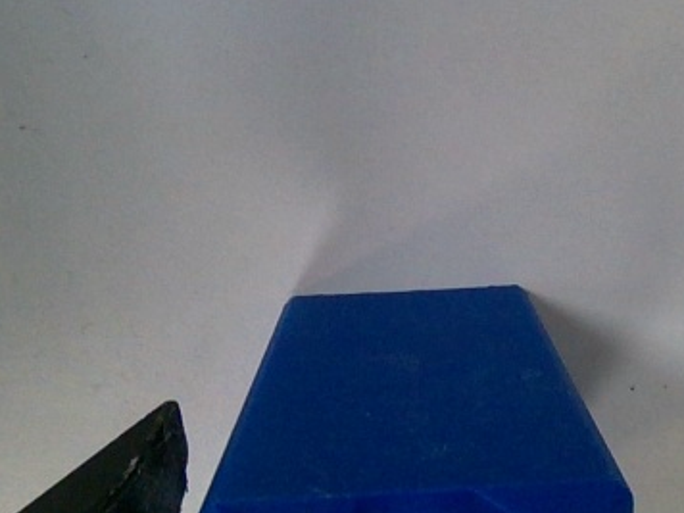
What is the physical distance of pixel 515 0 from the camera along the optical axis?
0.409 feet

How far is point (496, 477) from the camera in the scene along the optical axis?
74 mm

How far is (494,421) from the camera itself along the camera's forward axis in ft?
0.284

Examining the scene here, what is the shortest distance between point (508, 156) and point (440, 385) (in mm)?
50

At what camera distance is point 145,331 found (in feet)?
0.465

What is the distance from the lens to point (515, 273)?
0.445 feet

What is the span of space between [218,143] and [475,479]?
7.9cm

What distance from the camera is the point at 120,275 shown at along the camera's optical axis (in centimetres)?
13.9

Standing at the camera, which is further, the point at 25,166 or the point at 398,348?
the point at 25,166

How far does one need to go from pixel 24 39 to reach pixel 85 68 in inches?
0.41

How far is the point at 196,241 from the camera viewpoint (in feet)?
0.449

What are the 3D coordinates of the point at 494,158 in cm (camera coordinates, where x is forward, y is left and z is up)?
(13.1, -2.7, 1.7)

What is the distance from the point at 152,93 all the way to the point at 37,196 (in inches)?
1.07

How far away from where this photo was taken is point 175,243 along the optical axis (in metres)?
0.137

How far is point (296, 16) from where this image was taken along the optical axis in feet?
0.416

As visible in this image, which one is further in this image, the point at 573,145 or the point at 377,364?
the point at 573,145

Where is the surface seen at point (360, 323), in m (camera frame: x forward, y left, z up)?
(0.121, -0.003, -0.011)

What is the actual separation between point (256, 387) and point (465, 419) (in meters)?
0.030

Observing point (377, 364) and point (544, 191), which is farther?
point (544, 191)

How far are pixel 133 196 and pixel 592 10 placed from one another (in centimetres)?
8.4

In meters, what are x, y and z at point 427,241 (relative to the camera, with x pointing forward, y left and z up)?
(0.135, -0.015, 0.003)
